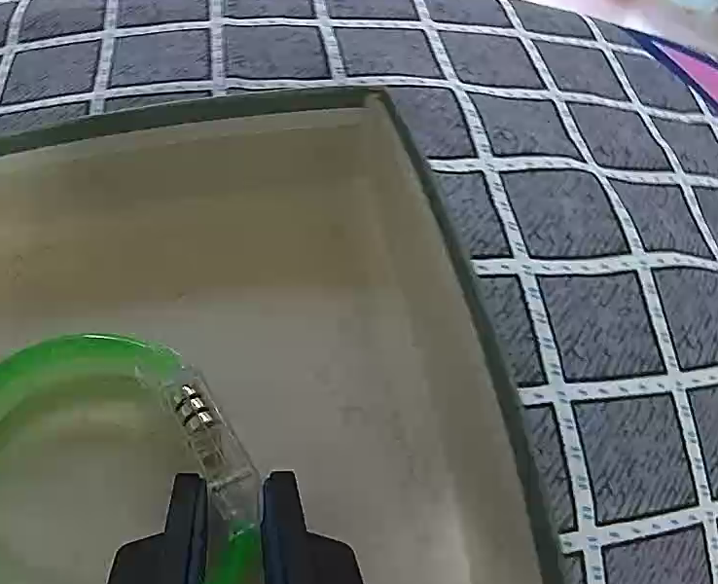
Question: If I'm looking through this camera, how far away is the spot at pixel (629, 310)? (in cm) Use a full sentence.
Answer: Relative to the camera, the spot at pixel (629, 310) sits at a depth of 17.0 centimetres.

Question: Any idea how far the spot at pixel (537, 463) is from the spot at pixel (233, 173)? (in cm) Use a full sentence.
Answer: The spot at pixel (537, 463) and the spot at pixel (233, 173) are 10.3 centimetres apart.

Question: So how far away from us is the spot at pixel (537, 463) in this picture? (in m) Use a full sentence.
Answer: The spot at pixel (537, 463) has a depth from the camera of 0.108 metres.

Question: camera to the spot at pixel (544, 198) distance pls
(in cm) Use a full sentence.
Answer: Along the camera's viewing axis, the spot at pixel (544, 198) is 18.8 centimetres out.

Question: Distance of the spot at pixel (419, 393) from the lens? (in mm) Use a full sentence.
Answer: In camera coordinates, the spot at pixel (419, 393) has a depth of 145 millimetres.

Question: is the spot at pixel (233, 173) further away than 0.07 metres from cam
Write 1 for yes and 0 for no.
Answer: 1

